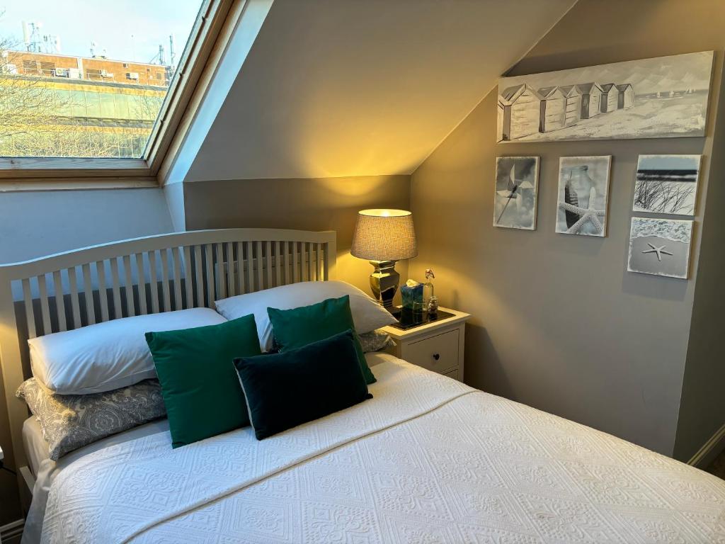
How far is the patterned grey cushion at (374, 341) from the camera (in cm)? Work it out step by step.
Endpoints: (362, 349), (393, 341)
True size ≈ 15.1 cm
Apparent size = √((393 − 362)² + (349 − 341)²) = 32 px
Focal length ≈ 560 px
Depth = focal length × true size ÷ apparent size = 560 × 15.1 ÷ 32 = 264.2 cm
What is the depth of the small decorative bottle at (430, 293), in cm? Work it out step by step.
Endpoints: (428, 268), (432, 319)
True size ≈ 28.8 cm
Apparent size = √((432 − 428)² + (319 − 268)²) = 51 px
Depth = focal length × true size ÷ apparent size = 560 × 28.8 ÷ 51 = 316.2 cm
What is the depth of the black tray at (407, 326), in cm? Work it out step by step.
Endpoints: (394, 327), (451, 313)
True size ≈ 31.6 cm
Apparent size = √((451 − 394)² + (327 − 313)²) = 59 px
Depth = focal length × true size ÷ apparent size = 560 × 31.6 ÷ 59 = 299.9 cm
